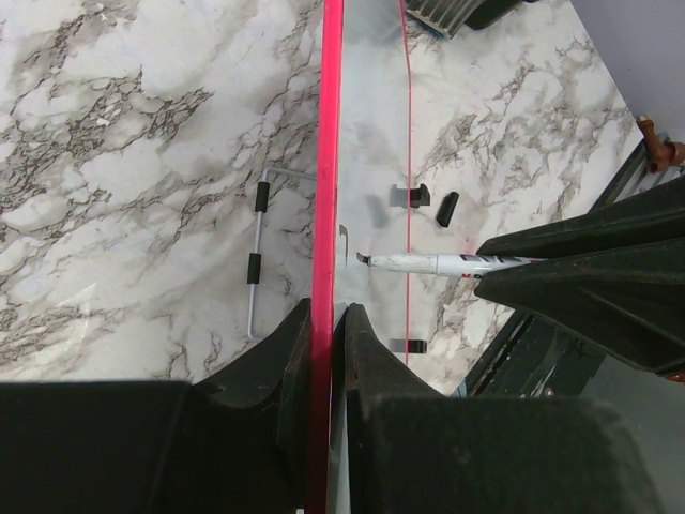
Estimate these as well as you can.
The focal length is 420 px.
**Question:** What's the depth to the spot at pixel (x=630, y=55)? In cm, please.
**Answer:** 63.4 cm.

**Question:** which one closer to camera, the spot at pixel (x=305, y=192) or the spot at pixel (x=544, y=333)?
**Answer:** The spot at pixel (x=305, y=192).

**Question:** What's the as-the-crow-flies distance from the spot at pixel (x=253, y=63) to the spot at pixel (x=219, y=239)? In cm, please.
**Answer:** 16.6 cm.

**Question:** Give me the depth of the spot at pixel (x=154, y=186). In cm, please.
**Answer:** 33.3 cm.

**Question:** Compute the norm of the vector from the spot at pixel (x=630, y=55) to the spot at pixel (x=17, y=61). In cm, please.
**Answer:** 77.1 cm.

